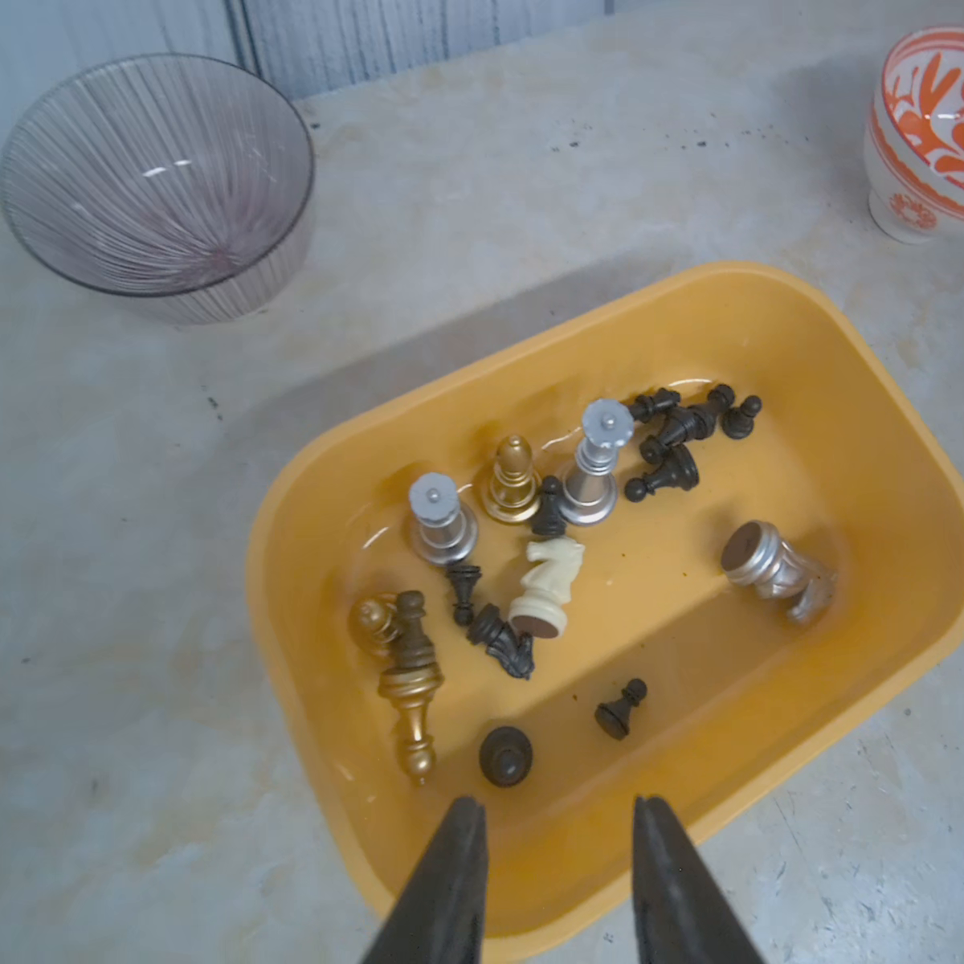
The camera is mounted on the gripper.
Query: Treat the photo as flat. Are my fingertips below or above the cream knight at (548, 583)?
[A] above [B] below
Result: [B]
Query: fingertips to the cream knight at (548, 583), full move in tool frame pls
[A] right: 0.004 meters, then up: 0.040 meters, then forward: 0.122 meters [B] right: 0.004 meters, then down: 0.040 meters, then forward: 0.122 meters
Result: [B]
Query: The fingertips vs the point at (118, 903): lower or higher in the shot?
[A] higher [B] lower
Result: [A]
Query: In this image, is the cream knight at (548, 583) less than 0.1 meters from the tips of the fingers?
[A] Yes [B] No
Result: [B]
